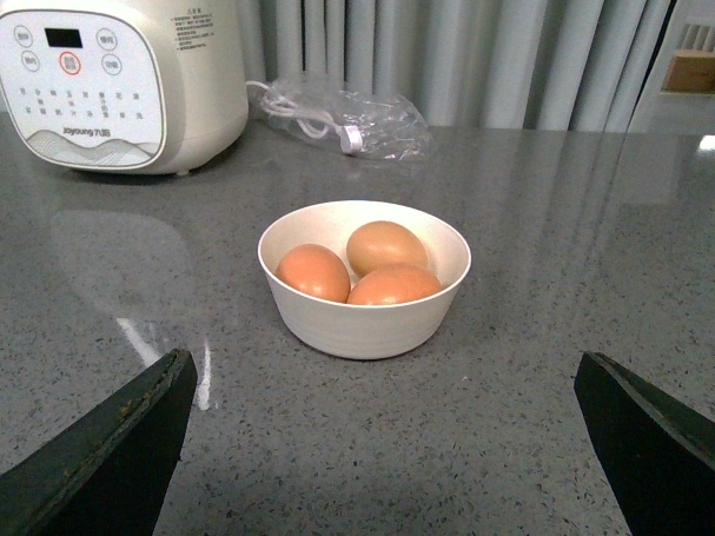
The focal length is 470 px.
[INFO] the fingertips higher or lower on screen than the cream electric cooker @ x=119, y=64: Lower
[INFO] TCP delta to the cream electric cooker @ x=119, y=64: Left 0.192 meters / up 0.017 meters / forward 0.339 meters
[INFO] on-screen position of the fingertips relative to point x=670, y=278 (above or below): Below
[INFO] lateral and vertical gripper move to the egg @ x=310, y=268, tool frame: Left 0.024 meters / down 0.063 meters
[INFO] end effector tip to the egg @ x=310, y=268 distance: 0.159 meters
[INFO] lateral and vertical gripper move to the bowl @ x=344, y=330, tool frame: Left 0.006 meters / down 0.077 meters
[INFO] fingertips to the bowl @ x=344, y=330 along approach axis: 0.107 meters
